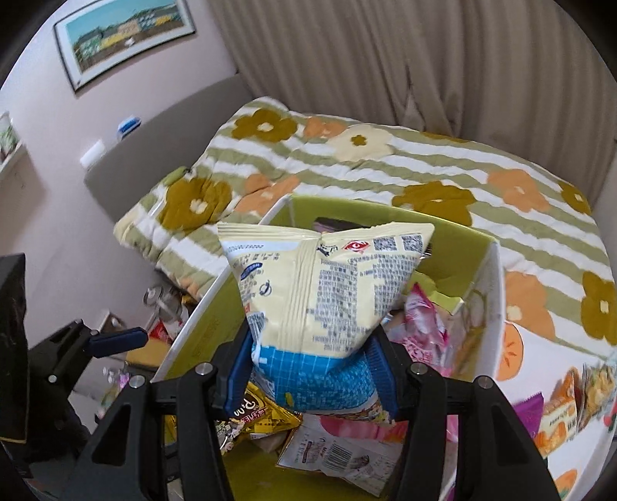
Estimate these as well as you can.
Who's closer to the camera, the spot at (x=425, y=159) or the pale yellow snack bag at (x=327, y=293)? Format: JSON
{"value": "pale yellow snack bag at (x=327, y=293)"}
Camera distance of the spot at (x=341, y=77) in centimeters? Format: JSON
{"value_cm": 95.6}
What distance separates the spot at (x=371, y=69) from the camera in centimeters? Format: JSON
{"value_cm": 82.1}
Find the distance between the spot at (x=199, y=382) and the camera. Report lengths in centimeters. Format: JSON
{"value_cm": 6.5}
